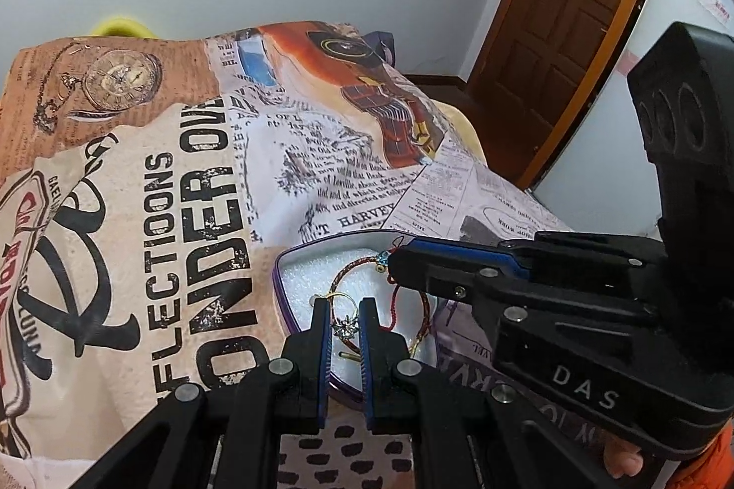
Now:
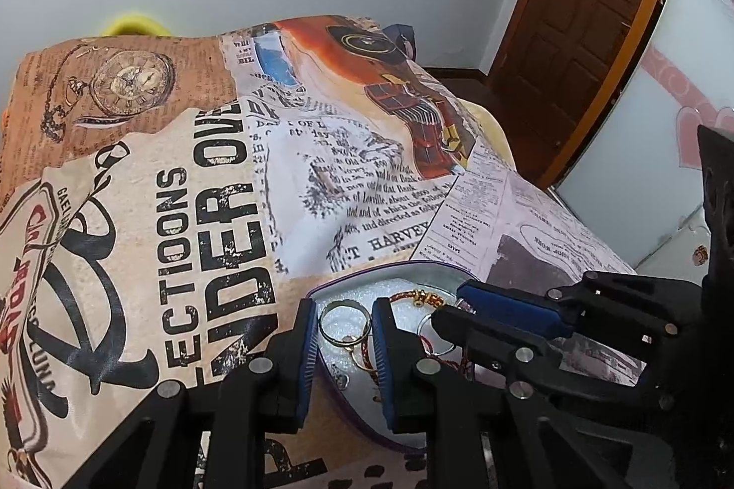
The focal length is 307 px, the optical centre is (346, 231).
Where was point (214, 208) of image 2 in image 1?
[197, 187]
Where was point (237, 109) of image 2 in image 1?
[220, 104]
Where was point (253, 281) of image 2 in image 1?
[230, 250]
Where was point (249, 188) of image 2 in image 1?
[229, 171]
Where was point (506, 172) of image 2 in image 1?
[473, 163]
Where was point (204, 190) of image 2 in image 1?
[188, 172]
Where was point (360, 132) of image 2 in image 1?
[333, 126]
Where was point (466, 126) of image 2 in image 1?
[436, 123]
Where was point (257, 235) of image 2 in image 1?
[235, 211]
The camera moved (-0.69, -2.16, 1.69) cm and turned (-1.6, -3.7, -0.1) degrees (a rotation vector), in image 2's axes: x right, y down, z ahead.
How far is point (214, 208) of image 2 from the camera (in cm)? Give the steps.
Same point in image 1: (197, 187)
Lens distortion: too large to triangulate
Depth by eye ~ 18.7 cm
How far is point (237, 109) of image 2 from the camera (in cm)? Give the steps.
Same point in image 1: (220, 104)
Lens distortion: too large to triangulate
Depth by eye ~ 24.4 cm
